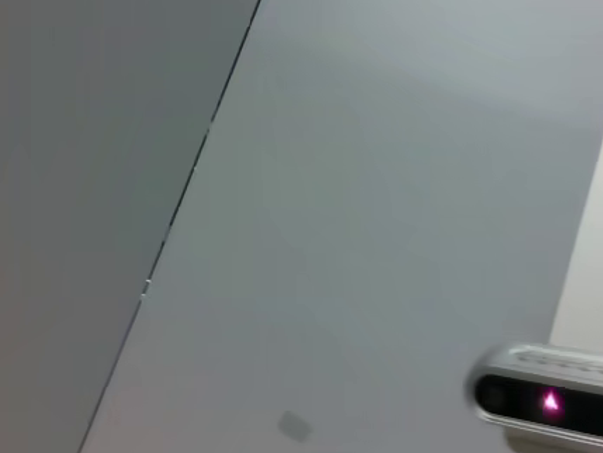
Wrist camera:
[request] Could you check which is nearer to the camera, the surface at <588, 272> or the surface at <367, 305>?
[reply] the surface at <367, 305>
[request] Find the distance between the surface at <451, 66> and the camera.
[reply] 93.4 cm
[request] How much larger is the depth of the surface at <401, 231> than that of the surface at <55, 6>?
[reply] 27.4 cm
